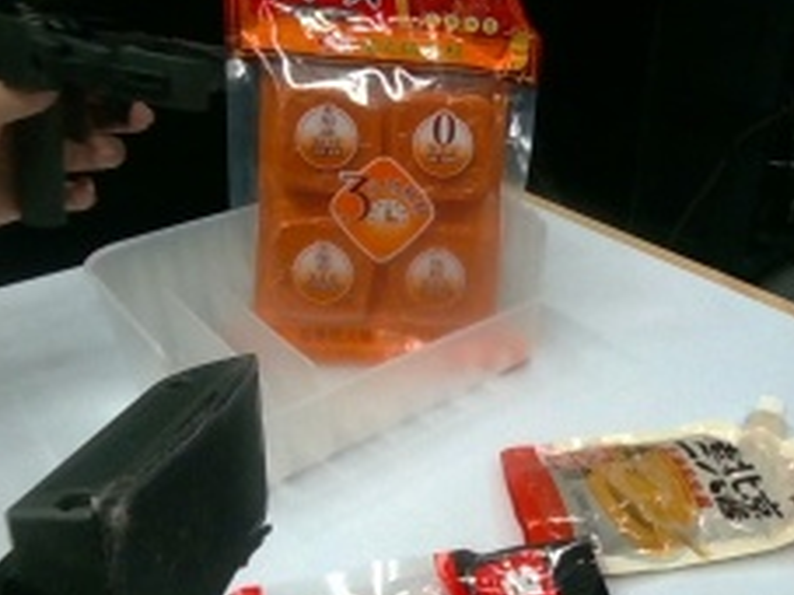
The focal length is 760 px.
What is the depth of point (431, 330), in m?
0.475
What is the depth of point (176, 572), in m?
0.073
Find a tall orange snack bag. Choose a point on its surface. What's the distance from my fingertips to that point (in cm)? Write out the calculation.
Where the fingertips would meet: pixel (541, 411), depth ≈ 11.2 cm
Tall orange snack bag: pixel (383, 33), depth ≈ 44.2 cm
Ahead = object depth − fingertip depth = 44.2 − 11.2 = 33.0 cm
Right of the fingertips ≈ -6.6 cm
Down from the fingertips ≈ -20.1 cm
Straight-line distance = √(ahead² + right² + down²) = √(33.0² + (-6.6)² + (-20.1)²) = 39.2 cm
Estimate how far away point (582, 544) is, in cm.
33.3
